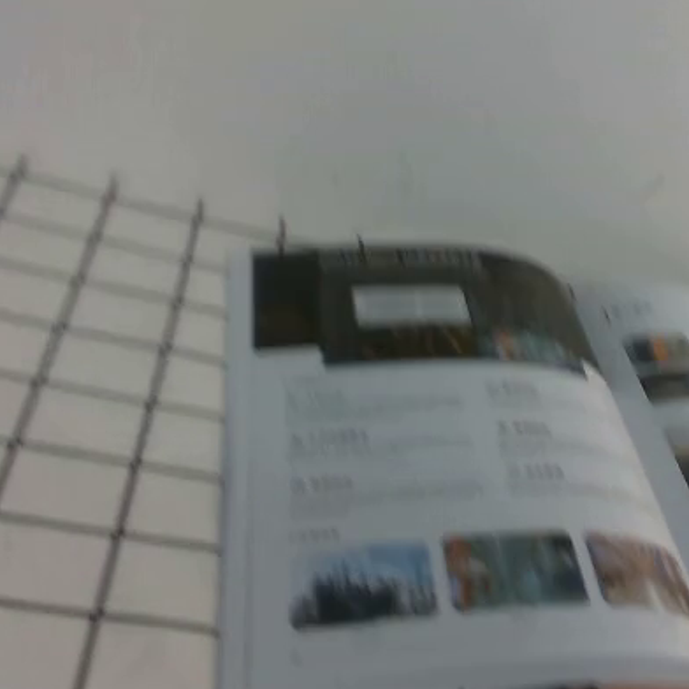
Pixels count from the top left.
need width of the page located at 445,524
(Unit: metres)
0.206
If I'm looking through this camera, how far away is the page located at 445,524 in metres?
0.467
